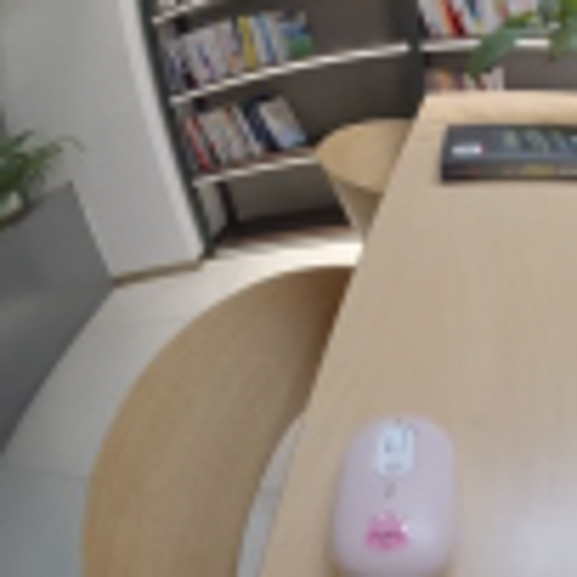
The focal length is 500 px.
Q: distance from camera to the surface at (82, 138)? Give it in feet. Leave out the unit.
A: 7.3
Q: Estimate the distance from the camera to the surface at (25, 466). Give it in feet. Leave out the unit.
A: 5.5
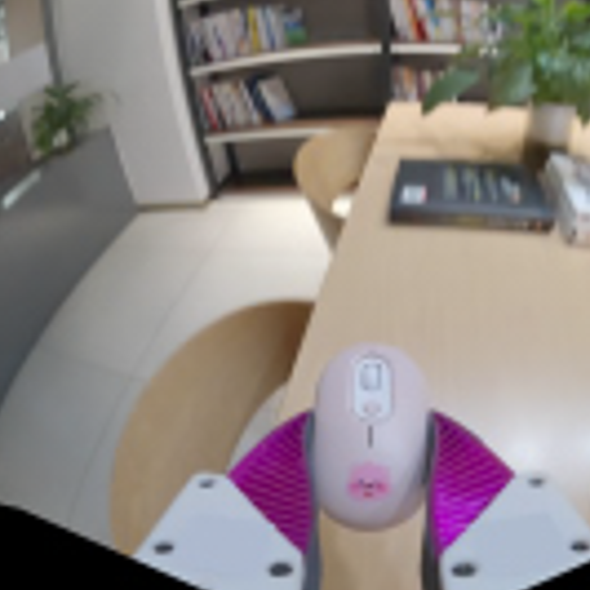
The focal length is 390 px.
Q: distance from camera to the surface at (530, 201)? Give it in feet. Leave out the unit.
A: 1.6
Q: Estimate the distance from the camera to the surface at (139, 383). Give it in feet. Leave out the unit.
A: 4.9
